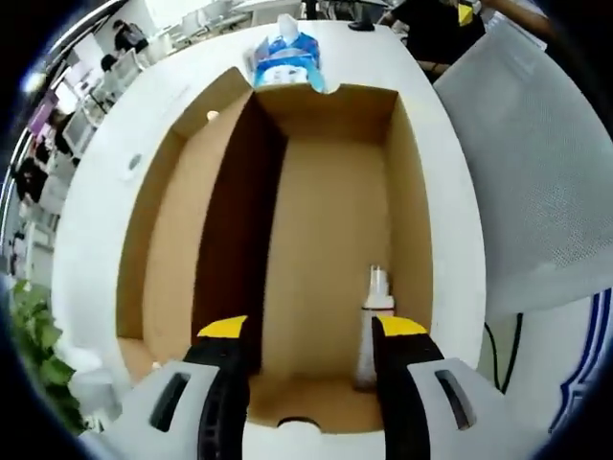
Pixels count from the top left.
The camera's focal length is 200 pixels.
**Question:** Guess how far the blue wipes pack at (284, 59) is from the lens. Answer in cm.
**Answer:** Around 26.7 cm

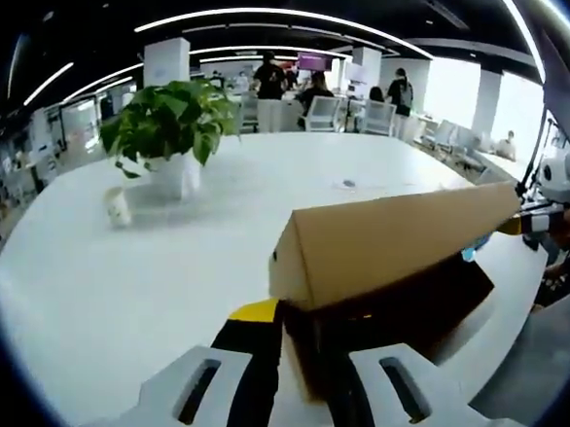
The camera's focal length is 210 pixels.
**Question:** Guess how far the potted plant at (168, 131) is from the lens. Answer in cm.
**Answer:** Around 35.4 cm

